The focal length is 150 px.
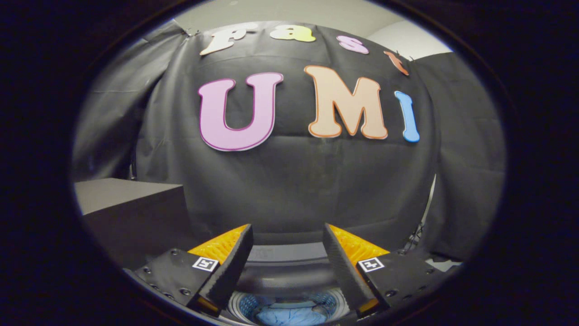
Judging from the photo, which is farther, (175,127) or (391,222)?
(391,222)

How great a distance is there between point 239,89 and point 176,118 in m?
0.28

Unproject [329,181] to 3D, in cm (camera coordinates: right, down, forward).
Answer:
(11.8, 4.7, 46.5)

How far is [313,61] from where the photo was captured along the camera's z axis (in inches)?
16.02

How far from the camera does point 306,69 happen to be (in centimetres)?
39.5

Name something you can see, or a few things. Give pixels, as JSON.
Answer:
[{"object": "dark grey box-shaped block", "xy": [131, 213]}, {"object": "top-loading washing machine", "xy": [289, 290]}, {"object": "crumpled light-blue cloth", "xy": [289, 315]}]

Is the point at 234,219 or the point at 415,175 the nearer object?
the point at 234,219

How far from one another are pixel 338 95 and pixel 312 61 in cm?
19.7

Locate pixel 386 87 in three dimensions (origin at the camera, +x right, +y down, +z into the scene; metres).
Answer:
(0.411, -0.410, 0.449)

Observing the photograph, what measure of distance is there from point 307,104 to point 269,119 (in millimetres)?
132

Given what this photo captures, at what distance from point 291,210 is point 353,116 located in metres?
0.41

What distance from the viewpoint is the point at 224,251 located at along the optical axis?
0.268 feet

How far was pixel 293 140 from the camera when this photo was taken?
1.442 feet

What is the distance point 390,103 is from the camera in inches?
18.01

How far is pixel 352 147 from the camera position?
0.46 meters

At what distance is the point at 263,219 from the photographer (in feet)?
1.51

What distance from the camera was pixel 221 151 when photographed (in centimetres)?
42.9
